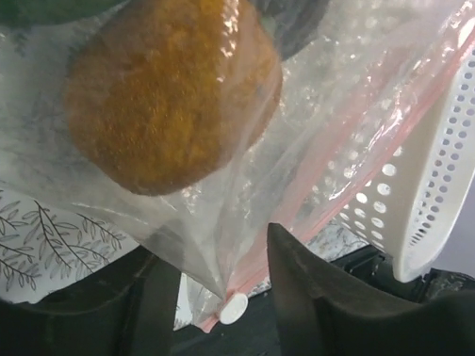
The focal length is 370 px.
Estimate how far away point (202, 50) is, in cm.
9.6
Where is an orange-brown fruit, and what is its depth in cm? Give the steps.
Position in the image: (172, 90)
Edges: (119, 14), (227, 161)
Span in pixels = sqrt((227 - 119)**2 + (161 - 14)**2) = 182 px
True span ~ 5.0 cm
Depth = focal length * true span / span in pixels = 370 * 5.0 / 182 = 10.2 cm
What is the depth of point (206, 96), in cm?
10.1
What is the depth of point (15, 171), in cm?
12.2
